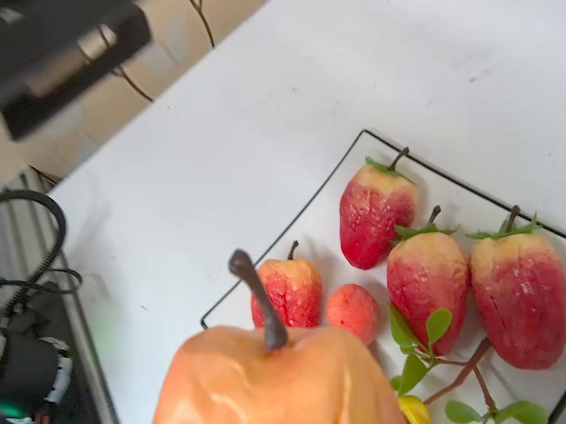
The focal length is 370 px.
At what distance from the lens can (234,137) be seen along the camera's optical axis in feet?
1.403

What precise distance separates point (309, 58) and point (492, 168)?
0.240 metres

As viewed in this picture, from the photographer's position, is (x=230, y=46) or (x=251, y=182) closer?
(x=251, y=182)

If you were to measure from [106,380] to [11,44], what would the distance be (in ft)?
1.083

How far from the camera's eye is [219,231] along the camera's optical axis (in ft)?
1.219

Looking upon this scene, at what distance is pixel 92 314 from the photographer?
0.380m

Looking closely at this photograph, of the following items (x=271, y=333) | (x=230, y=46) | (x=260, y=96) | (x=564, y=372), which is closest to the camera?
(x=271, y=333)

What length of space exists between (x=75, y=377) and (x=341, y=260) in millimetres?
263

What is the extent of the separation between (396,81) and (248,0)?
1.085 ft

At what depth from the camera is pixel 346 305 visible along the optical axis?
24.8 centimetres

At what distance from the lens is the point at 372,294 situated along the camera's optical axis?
284 mm

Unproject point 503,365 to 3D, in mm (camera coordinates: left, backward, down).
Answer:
(-136, -228, 89)

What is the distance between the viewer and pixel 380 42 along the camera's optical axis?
417mm

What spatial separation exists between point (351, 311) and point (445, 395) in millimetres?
74

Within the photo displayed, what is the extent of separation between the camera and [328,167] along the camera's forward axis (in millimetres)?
362

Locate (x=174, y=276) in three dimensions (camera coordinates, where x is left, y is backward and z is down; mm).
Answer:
(106, -366, 59)

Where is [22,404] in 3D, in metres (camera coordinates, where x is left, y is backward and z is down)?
(0.215, -0.305, 0.149)

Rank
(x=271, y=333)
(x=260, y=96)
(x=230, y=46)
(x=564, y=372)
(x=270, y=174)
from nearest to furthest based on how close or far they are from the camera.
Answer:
(x=271, y=333) → (x=564, y=372) → (x=270, y=174) → (x=260, y=96) → (x=230, y=46)

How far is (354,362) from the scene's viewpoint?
72 mm

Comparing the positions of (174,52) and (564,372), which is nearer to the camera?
(564,372)

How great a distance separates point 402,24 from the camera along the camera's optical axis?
41.9cm

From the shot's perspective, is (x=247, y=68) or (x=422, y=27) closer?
(x=422, y=27)

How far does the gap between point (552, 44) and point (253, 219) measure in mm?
312
